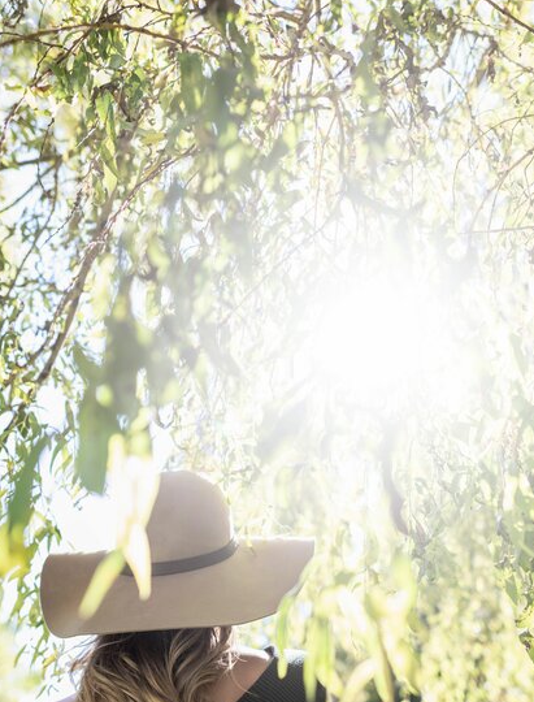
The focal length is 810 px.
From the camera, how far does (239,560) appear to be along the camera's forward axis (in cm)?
142

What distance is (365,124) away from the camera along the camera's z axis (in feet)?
3.45

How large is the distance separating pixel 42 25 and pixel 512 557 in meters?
1.57

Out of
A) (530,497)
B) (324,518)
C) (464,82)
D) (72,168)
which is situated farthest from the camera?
(72,168)

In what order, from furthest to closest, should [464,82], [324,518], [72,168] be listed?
[72,168] > [464,82] > [324,518]

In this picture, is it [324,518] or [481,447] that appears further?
[481,447]

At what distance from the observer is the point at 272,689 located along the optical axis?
123 cm

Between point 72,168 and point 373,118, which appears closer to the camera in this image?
point 373,118

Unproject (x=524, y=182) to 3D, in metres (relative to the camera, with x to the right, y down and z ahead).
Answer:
(0.50, -0.33, 1.59)

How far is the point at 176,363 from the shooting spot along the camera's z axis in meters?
0.77

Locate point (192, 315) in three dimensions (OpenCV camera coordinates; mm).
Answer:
(-72, -34, 799)

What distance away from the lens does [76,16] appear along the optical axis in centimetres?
182

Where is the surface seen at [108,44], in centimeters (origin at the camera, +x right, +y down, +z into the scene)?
(-24, -46, 125)

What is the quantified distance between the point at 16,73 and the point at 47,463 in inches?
55.6

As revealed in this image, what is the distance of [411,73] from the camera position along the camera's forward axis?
1226 mm

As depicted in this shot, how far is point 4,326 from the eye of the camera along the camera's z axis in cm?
199

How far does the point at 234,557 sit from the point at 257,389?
299 millimetres

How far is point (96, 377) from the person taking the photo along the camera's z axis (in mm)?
561

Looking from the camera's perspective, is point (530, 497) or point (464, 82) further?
point (464, 82)

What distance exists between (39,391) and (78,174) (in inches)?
33.0

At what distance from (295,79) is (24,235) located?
1.00 m

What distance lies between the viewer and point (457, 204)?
1.51 meters

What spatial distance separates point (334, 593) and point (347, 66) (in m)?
0.84
